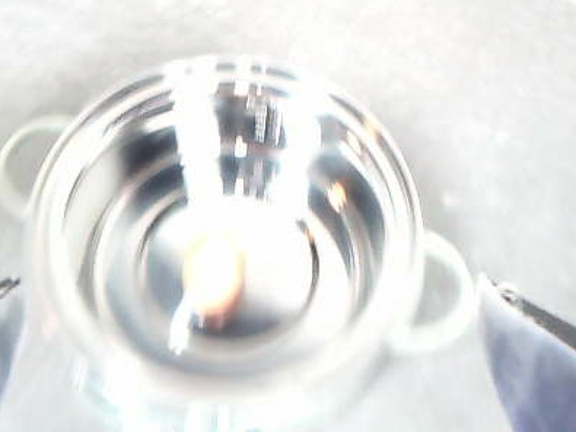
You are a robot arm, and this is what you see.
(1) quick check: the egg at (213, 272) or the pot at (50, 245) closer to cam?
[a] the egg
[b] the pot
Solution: b
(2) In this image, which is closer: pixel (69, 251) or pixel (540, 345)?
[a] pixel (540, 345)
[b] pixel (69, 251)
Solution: a
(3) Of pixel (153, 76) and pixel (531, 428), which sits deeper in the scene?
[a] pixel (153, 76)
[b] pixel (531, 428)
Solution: a
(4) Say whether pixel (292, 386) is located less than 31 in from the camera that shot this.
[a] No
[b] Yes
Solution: b
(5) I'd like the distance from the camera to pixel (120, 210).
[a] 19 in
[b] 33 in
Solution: a
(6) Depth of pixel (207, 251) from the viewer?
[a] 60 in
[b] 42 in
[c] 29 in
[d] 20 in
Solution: d
